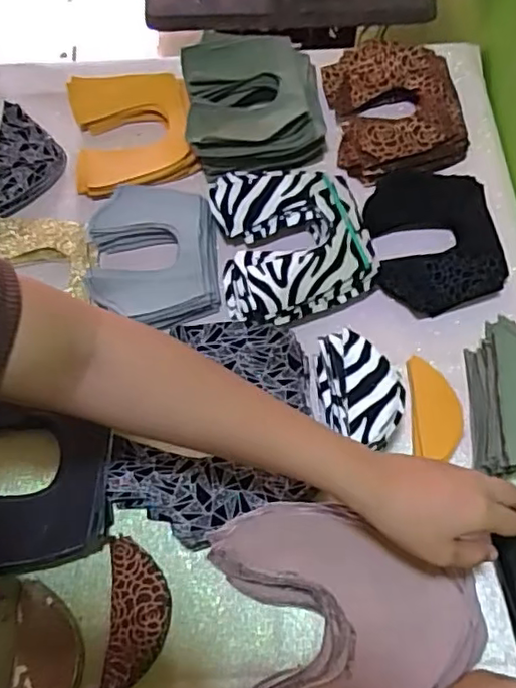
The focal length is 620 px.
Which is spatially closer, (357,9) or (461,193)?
(461,193)

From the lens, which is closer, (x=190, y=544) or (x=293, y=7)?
(x=190, y=544)

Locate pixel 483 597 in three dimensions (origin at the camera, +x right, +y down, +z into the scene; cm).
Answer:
(18.7, 21.0, 51.6)

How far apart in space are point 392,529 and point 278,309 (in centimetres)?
24.6

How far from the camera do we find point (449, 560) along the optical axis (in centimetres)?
40.5

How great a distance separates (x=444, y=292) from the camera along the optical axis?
1.969ft

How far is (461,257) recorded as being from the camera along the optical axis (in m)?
0.593

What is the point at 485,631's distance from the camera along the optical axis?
1.629 ft

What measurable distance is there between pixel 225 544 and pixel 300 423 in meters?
0.146

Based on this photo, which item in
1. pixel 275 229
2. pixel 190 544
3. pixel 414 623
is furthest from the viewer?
pixel 275 229

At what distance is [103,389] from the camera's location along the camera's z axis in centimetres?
36.6

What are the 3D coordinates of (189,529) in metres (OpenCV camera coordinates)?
(-0.057, 0.154, 0.513)

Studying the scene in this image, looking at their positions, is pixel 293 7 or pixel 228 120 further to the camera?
pixel 293 7

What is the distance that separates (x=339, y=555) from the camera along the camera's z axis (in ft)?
1.597

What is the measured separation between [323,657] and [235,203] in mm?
417

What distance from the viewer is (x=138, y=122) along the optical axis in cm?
72.4

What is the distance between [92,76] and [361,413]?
0.518 metres

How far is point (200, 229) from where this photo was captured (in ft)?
2.071

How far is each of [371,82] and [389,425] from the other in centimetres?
42.2

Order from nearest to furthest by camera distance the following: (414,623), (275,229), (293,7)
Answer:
(414,623), (275,229), (293,7)

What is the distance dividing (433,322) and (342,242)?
0.123 m

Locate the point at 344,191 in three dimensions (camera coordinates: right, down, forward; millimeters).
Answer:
(89, -157, 634)

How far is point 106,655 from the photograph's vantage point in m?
0.484
